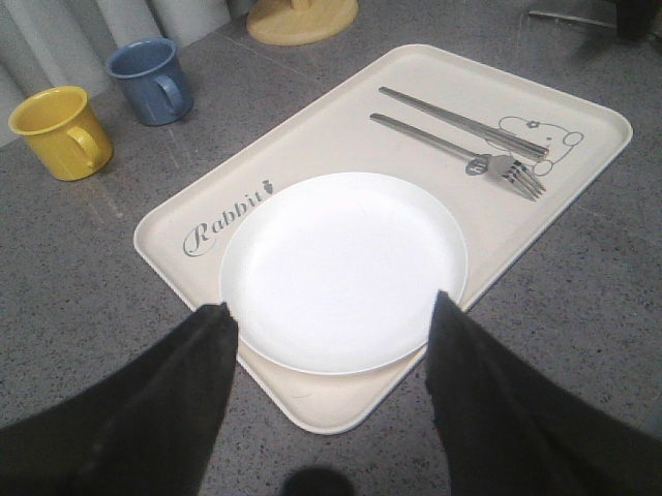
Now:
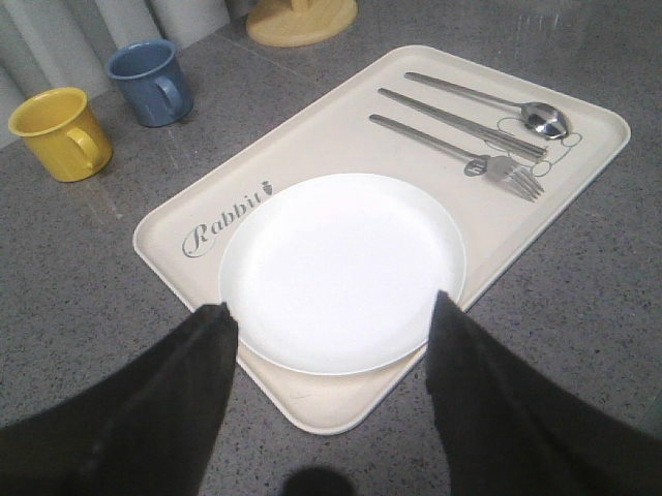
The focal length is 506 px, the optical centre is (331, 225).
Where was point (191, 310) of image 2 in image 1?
[192, 309]
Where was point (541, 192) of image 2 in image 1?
[543, 192]
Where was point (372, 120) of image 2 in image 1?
[373, 119]
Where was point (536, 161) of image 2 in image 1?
[537, 160]
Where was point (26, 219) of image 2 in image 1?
[26, 218]
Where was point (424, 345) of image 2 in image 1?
[425, 345]
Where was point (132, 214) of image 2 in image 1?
[133, 213]
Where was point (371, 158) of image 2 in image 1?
[372, 157]
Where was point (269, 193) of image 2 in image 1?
[270, 192]
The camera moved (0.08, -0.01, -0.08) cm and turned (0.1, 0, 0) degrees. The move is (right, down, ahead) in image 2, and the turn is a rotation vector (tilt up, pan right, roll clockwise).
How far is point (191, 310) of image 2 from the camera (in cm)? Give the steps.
Same point in image 1: (192, 309)
Lens distortion: small
With the camera's turn undone = (192, 309) rotated by (-0.1, 0, 0) degrees = (192, 310)
Parallax in x = 192 - 191 = 1 px, too small to triangulate
Depth by eye ≈ 37.4 cm
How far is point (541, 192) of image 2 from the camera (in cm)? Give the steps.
Same point in image 1: (543, 192)
Lens distortion: small
With the camera's turn undone = (543, 192) rotated by (-0.1, 0, 0) degrees = (543, 193)
Parallax in x = 543 - 541 = 2 px, too small to triangulate
Depth by eye ≈ 41.6 cm
